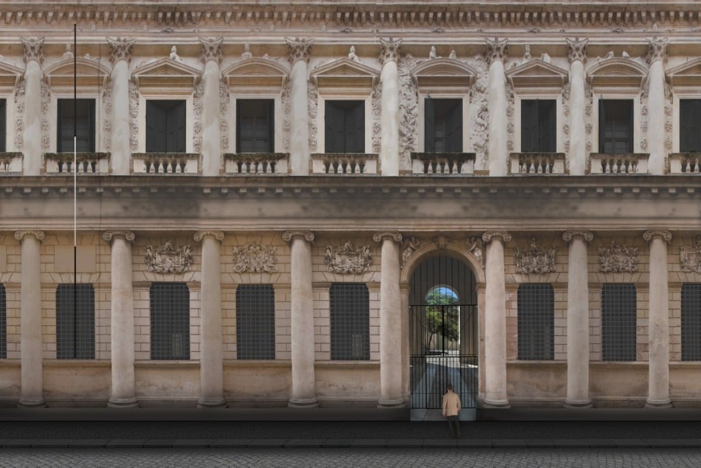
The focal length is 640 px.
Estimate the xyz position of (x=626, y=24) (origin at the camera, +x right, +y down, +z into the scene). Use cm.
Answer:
(840, -638, 1941)

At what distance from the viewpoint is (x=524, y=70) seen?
1945 cm

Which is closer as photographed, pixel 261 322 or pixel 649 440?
pixel 649 440

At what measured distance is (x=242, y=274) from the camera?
1950 centimetres

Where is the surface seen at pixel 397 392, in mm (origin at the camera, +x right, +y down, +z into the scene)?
(1402, 4739, 19078)

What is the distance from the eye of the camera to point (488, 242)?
19.1 m

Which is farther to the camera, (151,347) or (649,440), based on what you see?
(151,347)

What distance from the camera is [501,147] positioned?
19.2m

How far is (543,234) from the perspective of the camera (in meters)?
19.2

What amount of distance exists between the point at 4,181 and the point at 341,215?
10057mm

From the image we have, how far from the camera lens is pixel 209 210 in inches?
751

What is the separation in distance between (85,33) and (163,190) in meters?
5.50

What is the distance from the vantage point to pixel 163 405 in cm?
1919

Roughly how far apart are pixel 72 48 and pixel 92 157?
136 inches

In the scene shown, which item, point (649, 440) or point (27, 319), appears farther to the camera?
point (27, 319)

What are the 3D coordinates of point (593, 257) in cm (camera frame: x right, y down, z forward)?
(735, 72, 1933)

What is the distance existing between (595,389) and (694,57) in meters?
10.5

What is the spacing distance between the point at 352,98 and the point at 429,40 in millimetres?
2934

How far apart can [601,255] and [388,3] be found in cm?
1000

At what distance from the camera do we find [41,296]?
19469 millimetres

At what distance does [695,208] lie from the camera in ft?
61.8
